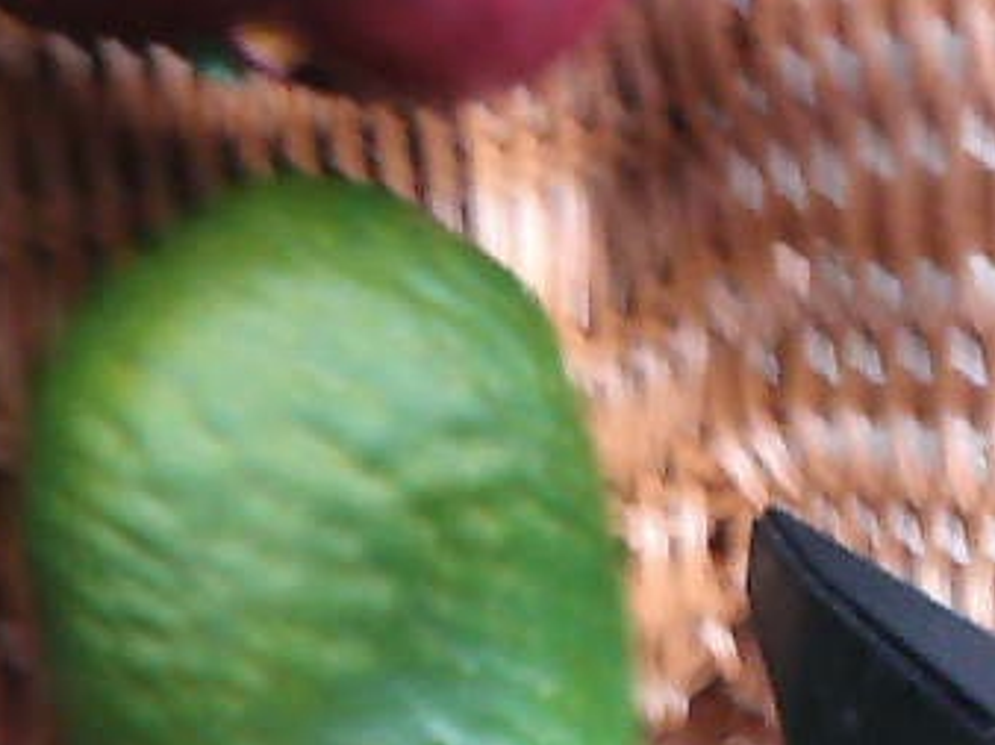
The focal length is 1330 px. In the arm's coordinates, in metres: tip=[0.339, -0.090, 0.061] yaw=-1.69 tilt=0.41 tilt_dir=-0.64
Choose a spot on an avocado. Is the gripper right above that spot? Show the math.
Avocado: at (337, 619)
Spot straight below the gripper: (324, 555)
Offset right in the picture ≈ -0.003 m
Offset up in the picture ≈ 0.001 m
Picture right, in the arm's axes = (cos(yaw), sin(yaw)) = (cos(-1.69), sin(-1.69)) = (-0.119, -0.993)
Picture up, in the arm's axes = (-sin(yaw), cos(yaw)) = (0.993, -0.119)
Move = offset right * picture right + offset up * picture up = -0.003 * (-0.119, -0.993) + 0.001 * (0.993, -0.119) = (0.001, 0.003) m
Goal = tip + move = (0.339, -0.090) + (0.001, 0.003) = (0.340, -0.087) m
Length of the move = sqrt(0.001^2 + 0.003^2) = 0.003 m
Lined up (within 0.02 m)? 0.003 < 0.02, so yes
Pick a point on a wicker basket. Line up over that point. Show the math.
Wicker basket: at (881, 116)
Spot straight below the gripper: (324, 555)
Offset right in the picture ≈ 0.058 m
Offset up in the picture ≈ 0.041 m
Picture right, in the arm's axes = (cos(yaw), sin(yaw)) = (cos(-1.69), sin(-1.69)) = (-0.119, -0.993)
Picture up, in the arm's axes = (-sin(yaw), cos(yaw)) = (0.993, -0.119)
Move = offset right * picture right + offset up * picture up = 0.058 * (-0.119, -0.993) + 0.041 * (0.993, -0.119) = (0.034, -0.062) m
Goal = tip + move = (0.339, -0.090) + (0.034, -0.062) = (0.373, -0.152) m
Length of the move = sqrt(0.034^2 + (-0.062)^2) = 0.071 m
Already lined up (within 0.02 m)? 0.071 >= 0.02, so no
